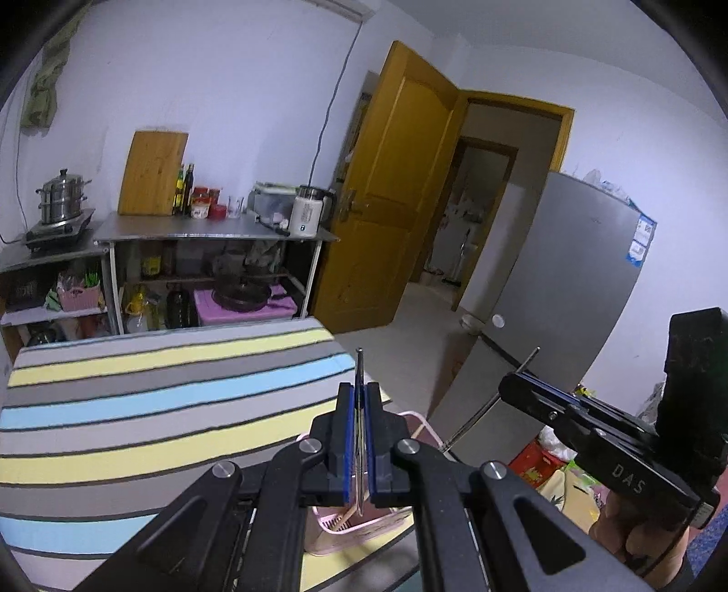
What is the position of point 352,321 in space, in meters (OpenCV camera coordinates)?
(-0.063, 0.024, 2.012)

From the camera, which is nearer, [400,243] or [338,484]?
[338,484]

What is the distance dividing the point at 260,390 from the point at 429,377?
5.136ft

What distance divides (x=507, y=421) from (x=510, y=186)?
2.426 metres

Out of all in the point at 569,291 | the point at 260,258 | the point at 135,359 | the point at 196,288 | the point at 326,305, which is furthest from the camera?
the point at 326,305

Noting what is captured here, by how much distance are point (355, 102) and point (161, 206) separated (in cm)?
133.2

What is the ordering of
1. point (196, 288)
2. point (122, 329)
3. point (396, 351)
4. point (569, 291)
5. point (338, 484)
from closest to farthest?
point (338, 484)
point (569, 291)
point (122, 329)
point (196, 288)
point (396, 351)

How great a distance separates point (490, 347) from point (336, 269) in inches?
38.66

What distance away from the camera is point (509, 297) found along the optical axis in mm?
1028

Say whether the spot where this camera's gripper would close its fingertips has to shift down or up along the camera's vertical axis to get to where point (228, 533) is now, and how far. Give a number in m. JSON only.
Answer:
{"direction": "down", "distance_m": 0.021}

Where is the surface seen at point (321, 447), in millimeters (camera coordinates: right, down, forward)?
(-12, 40, 80)

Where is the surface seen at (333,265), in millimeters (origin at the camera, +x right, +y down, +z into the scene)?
(-162, -310, 1624)

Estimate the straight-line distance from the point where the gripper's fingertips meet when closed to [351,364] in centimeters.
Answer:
46.4

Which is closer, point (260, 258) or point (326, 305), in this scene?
point (260, 258)

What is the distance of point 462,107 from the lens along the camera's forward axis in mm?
1480

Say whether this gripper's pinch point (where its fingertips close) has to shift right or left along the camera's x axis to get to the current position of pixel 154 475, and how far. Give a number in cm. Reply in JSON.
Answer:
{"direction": "left", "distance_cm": 26.8}

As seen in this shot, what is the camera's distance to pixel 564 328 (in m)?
0.850

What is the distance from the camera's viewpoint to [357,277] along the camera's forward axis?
5.941 ft

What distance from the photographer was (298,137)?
1.382m

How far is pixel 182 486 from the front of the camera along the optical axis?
25.2cm

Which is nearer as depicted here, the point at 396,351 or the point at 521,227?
the point at 396,351

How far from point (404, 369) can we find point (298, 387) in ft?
4.740

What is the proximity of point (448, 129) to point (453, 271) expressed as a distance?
7.996ft

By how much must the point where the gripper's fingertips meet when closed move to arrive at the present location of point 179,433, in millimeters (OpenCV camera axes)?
(-262, 131, 185)

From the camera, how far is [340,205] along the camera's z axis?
143.0cm

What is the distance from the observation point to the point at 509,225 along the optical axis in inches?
97.97

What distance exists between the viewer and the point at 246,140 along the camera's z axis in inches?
47.82
